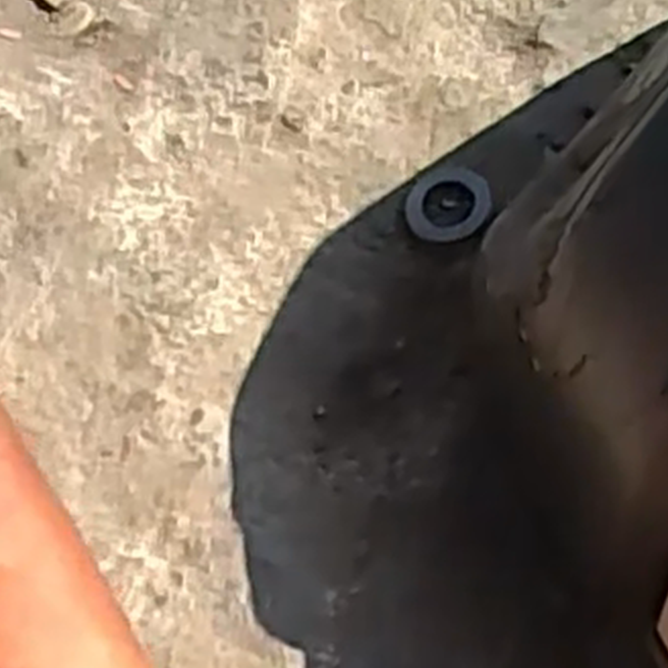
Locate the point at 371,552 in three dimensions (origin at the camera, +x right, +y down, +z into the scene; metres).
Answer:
(0.017, 0.095, 0.552)

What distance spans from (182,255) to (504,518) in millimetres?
206

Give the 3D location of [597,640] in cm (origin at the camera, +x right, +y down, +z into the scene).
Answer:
(11.2, 12.8, 52.5)

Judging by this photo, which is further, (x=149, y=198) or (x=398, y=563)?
(x=149, y=198)

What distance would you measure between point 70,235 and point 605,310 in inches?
11.95

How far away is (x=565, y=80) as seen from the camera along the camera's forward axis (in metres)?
0.64

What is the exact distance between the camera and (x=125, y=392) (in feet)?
1.97

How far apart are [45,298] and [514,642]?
0.913 feet

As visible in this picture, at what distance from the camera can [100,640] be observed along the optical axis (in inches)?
15.07

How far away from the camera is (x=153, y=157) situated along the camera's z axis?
2.136ft

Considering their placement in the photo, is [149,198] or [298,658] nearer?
[298,658]

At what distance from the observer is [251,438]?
0.59 meters

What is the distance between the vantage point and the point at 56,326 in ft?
2.02

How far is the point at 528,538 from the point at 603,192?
0.574 feet

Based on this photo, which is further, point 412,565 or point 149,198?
point 149,198

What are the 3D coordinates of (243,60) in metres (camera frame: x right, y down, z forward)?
(-0.049, -0.148, 0.660)

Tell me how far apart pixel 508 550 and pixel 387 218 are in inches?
7.13

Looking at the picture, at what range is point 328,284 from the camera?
24.44 inches

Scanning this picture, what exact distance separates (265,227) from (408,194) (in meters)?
0.07

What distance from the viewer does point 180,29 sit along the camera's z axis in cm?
67.5

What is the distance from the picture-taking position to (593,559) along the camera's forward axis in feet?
1.74
